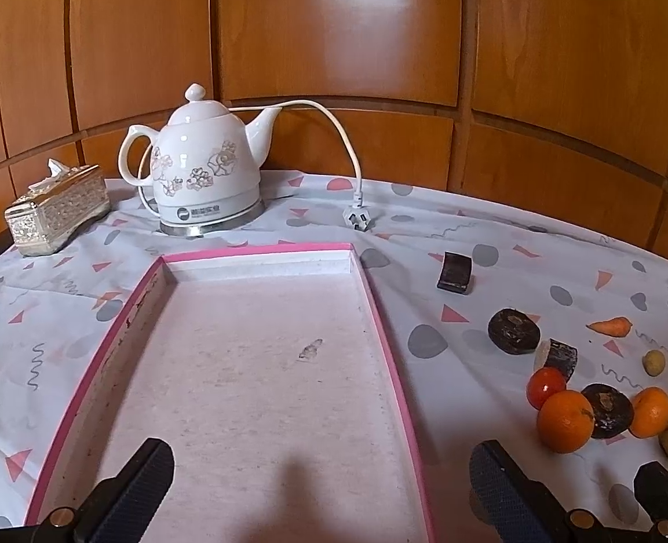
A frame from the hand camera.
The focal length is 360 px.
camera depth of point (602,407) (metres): 0.178
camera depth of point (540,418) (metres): 0.180
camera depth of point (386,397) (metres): 0.199
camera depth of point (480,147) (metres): 0.484
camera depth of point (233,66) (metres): 0.499
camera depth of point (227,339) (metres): 0.252
